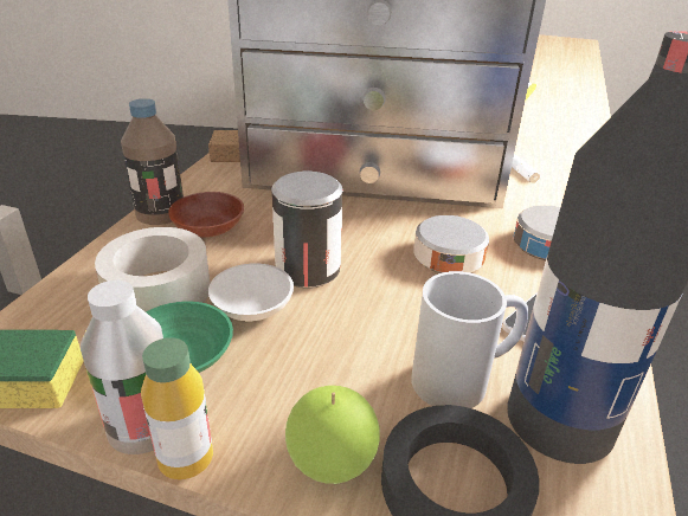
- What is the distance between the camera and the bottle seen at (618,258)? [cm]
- About 35.1 cm.
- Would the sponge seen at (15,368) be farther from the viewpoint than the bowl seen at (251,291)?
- No.
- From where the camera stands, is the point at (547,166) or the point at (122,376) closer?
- The point at (122,376).
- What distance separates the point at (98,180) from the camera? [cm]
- About 269.8 cm.
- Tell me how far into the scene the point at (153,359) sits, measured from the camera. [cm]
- About 38.1 cm.
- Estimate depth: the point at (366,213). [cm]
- About 77.1 cm.
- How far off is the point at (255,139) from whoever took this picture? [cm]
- About 76.5 cm.
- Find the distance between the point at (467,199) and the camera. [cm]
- About 77.8 cm.
